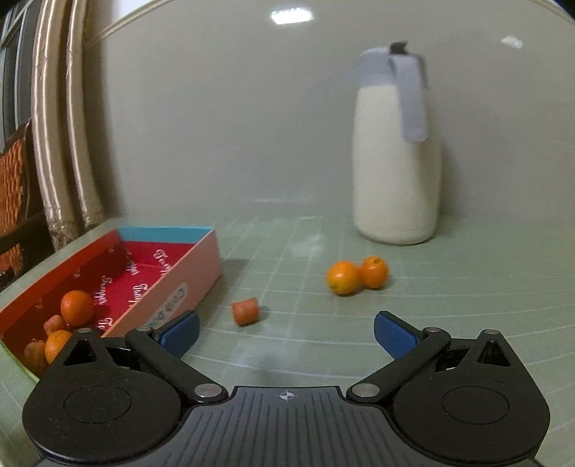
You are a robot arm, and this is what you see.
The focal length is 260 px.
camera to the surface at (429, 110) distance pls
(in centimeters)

26.4 centimeters

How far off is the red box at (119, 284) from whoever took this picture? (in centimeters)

29.6 centimeters

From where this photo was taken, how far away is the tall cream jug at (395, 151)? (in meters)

0.285 meters

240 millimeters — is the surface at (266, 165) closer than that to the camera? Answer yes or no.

no

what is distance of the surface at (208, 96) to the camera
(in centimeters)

45.9 centimeters

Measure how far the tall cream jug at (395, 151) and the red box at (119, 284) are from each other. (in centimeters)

37.8 centimeters

